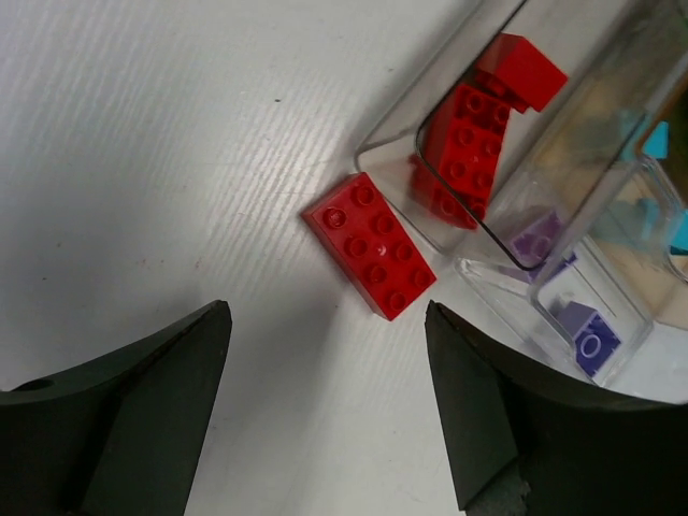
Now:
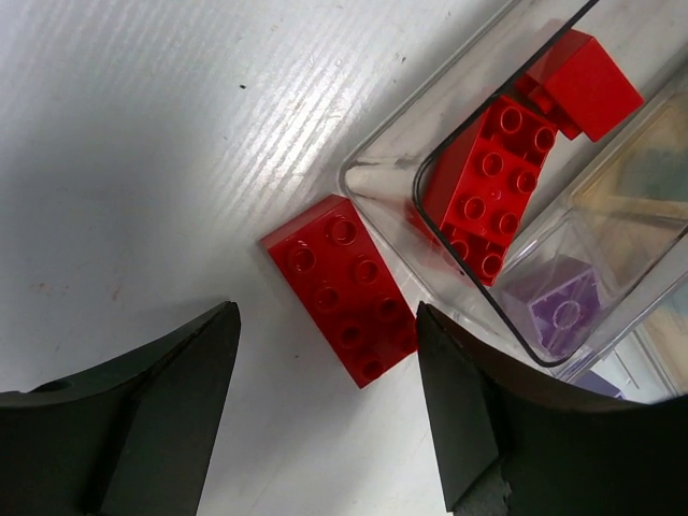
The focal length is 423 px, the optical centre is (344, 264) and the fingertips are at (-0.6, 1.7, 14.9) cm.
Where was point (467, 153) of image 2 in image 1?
[447, 129]
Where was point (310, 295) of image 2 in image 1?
[344, 246]
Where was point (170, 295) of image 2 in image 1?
[238, 261]
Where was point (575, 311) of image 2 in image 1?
[546, 243]
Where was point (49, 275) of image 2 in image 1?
[149, 252]
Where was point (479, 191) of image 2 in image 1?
[460, 157]
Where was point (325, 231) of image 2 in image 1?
[351, 197]
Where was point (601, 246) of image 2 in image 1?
[557, 191]
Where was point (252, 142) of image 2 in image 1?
[287, 140]
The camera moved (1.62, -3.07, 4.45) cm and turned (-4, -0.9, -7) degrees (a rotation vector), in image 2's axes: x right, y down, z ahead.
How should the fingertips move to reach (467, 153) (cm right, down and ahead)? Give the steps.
Same point in image 1: (447, 129)
Lens distortion: small
Without the rotation = (447, 129) rotated by (4, 0.9, 7) degrees = (475, 110)
Disparity in y = 110 - 153 = -43 px
Pixels from centre = 110 - 264 = -154 px
Depth = (focal length * move down - pixels from centre * move ahead) / disparity = (423 * (-3.07) - (-154) * 4.45) / (-43) = (-1298.61 - (-685.3)) / (-43) = -613.31 / (-43) = 14.3 cm
Right of the camera = (x - centre x) * depth / focal length = (467 - 344) * 14.3 / 423 = 4.2 cm
Down from the camera = (y - centre y) * depth / focal length = (153 - 264) * 14.3 / 423 = -3.8 cm
From the fingertips = (right, down, depth) - fingertips = (4.2, -3.8, 14.3) - (-0.6, 1.7, 14.9) = (4.8, -5.5, -0.6) cm
Would closing now pinch that exact spot? no
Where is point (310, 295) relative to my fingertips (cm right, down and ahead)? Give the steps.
Same point in image 1: (344, 246)
Lens distortion: small
Without the rotation = (344, 246) rotated by (4, 0.9, 7) degrees = (355, 217)
Disparity in y = 217 - 295 = -78 px
Pixels from centre = 217 - 264 = -47 px
Depth = (focal length * move down - pixels from centre * move ahead) / disparity = (423 * (-3.07) - (-47) * 4.45) / (-78) = (-1298.61 - (-209.15)) / (-78) = -1089.46 / (-78) = 14.0 cm
Right of the camera = (x - centre x) * depth / focal length = (310 - 344) * 14.0 / 423 = -1.1 cm
Down from the camera = (y - centre y) * depth / focal length = (295 - 264) * 14.0 / 423 = 1.0 cm
From the fingertips = (right, down, depth) - fingertips = (-1.1, 1.0, 14.0) - (-0.6, 1.7, 14.9) = (-0.5, -0.7, -0.9) cm
Would closing now pinch that exact spot? maybe
